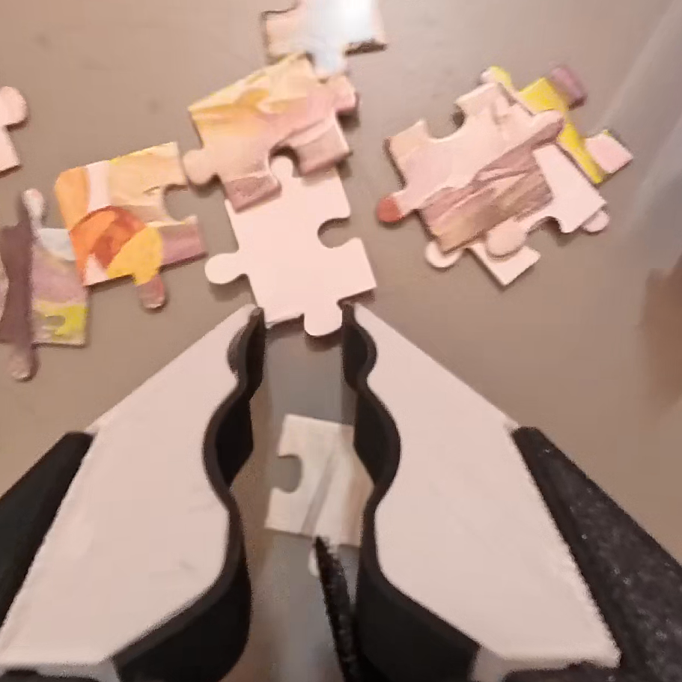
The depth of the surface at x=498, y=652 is 6.3cm.
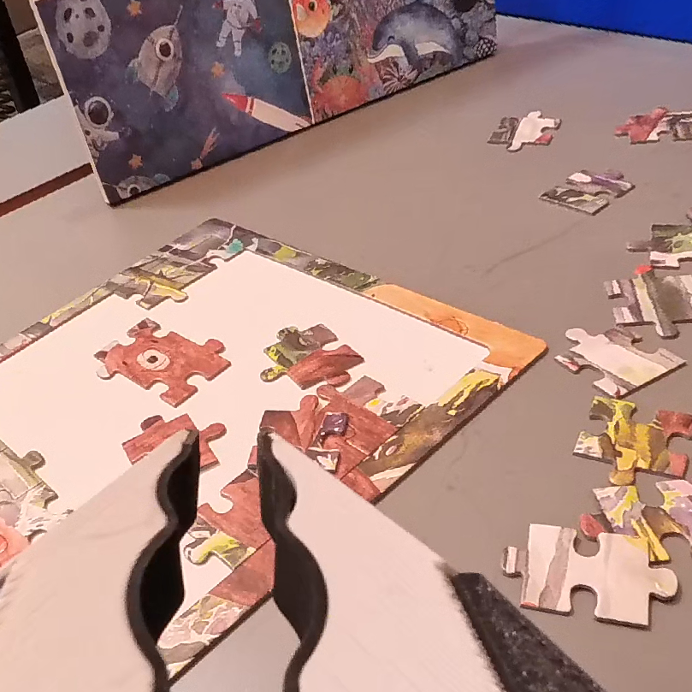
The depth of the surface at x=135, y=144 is 45.1cm.
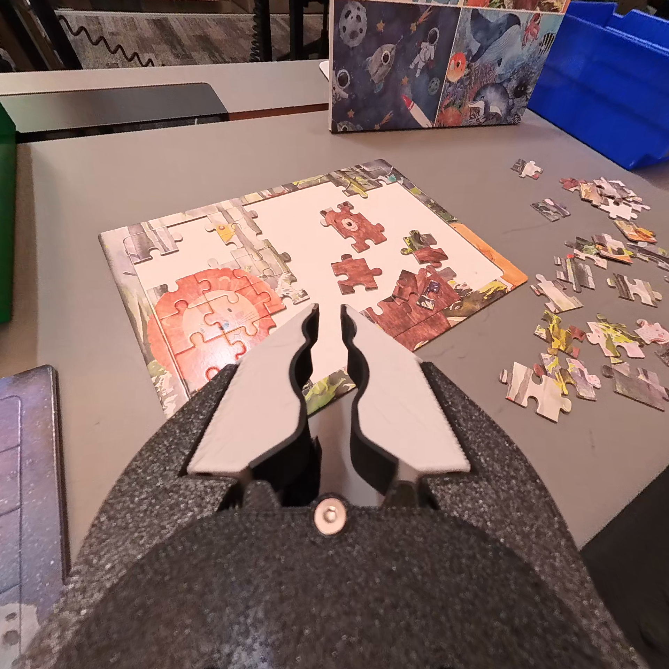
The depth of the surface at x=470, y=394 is 19.0cm.
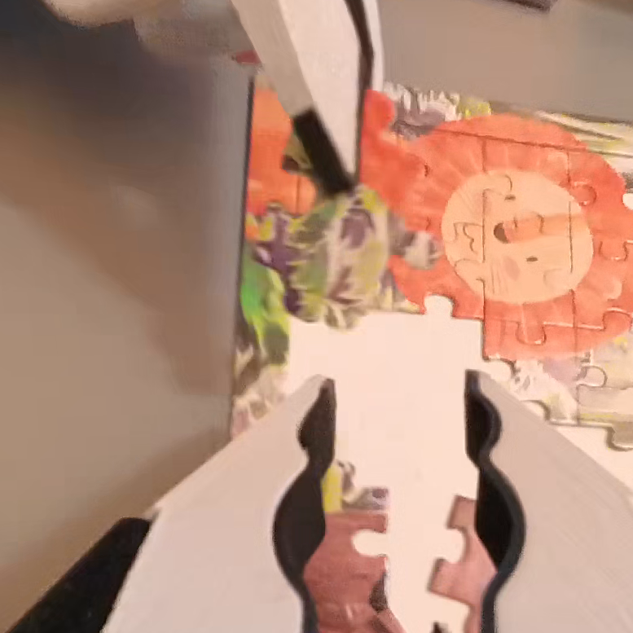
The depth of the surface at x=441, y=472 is 19.3cm.
